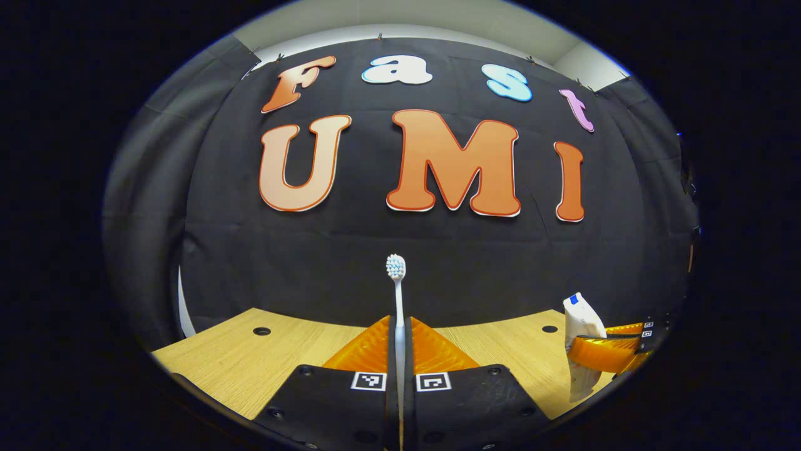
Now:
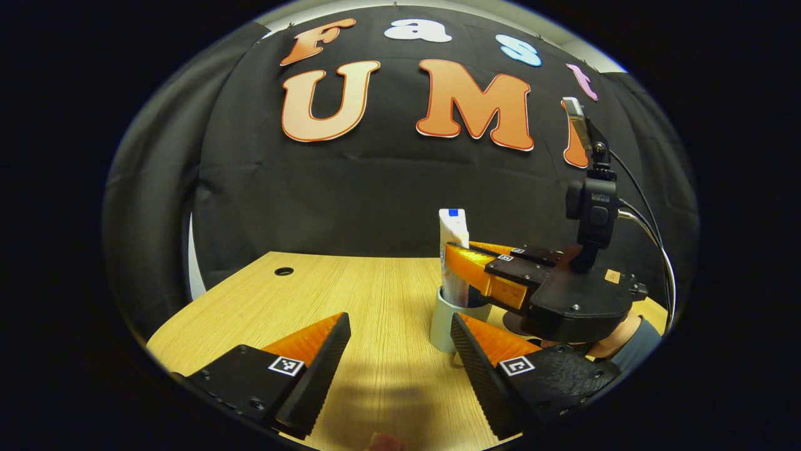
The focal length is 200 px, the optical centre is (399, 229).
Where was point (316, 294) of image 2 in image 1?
[286, 361]
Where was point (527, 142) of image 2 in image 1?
[513, 206]
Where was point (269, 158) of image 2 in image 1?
[249, 222]
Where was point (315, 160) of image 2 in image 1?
[289, 230]
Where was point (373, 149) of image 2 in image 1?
[344, 223]
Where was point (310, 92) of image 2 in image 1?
[284, 152]
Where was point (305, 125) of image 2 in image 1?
[279, 192]
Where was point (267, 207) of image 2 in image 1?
[248, 268]
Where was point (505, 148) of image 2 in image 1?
[487, 217]
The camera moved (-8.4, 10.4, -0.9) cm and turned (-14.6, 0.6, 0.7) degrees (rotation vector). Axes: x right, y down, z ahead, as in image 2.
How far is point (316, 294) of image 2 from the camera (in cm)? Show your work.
Match in image 1: (286, 361)
Lens distortion: too large to triangulate
Estimated depth ≈ 40.8 cm
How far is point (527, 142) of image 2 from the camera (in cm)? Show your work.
Match in image 1: (513, 206)
Lens distortion: too large to triangulate
Estimated depth ≈ 49.3 cm
